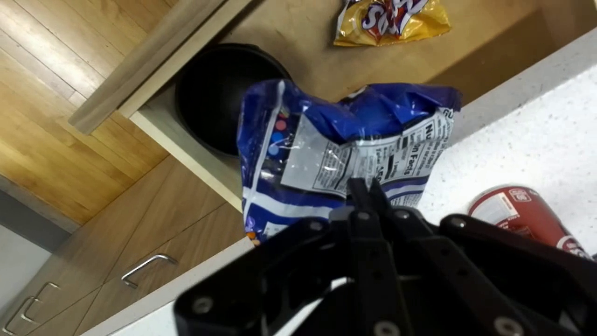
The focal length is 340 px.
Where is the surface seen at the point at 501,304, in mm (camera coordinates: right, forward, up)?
(44, 76, -30)

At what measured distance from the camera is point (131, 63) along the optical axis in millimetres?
272

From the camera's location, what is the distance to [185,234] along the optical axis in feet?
1.90

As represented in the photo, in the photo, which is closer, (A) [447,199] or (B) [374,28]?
(A) [447,199]

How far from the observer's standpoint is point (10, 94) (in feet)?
3.78

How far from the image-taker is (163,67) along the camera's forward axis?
277 millimetres

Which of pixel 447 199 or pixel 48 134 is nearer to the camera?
pixel 447 199

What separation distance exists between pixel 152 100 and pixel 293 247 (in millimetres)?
281

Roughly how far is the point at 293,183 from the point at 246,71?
206mm

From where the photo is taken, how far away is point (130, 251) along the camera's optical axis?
28.72 inches

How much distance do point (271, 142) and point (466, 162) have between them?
0.524 ft

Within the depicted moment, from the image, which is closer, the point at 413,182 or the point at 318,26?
the point at 413,182

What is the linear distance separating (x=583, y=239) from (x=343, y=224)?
273 millimetres

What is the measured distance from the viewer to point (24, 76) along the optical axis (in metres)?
1.11

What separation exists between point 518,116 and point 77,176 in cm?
151.7

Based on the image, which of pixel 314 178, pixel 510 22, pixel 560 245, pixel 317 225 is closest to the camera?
pixel 317 225

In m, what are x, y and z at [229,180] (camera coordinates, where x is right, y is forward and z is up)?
(-0.079, 0.378, -0.014)

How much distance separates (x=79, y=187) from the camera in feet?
4.52

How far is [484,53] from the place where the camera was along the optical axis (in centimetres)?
35.6

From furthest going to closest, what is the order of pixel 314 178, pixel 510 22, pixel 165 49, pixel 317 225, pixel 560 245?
pixel 510 22 > pixel 165 49 > pixel 560 245 > pixel 314 178 > pixel 317 225

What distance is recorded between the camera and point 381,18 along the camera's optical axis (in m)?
0.33

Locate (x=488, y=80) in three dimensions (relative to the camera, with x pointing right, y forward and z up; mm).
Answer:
(202, 369, 94)
